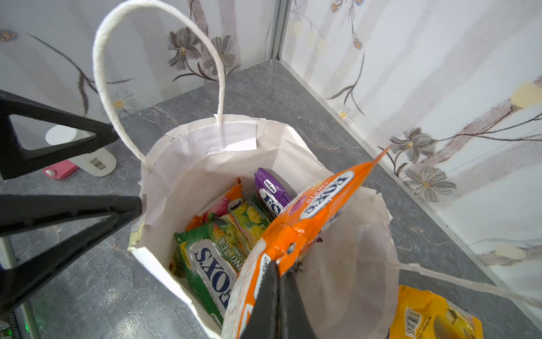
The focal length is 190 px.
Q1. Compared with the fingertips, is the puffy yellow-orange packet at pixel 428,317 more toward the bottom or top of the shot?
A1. bottom

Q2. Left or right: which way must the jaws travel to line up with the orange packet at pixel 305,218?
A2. right

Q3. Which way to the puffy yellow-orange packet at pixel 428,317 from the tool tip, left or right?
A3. right

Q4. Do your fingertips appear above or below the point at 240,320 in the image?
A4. above

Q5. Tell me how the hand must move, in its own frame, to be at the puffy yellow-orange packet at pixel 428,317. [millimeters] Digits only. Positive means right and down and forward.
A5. [256, 278, 116]

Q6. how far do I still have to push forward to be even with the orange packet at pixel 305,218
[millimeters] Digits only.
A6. 8

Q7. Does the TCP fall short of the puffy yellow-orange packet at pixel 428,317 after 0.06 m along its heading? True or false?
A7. true

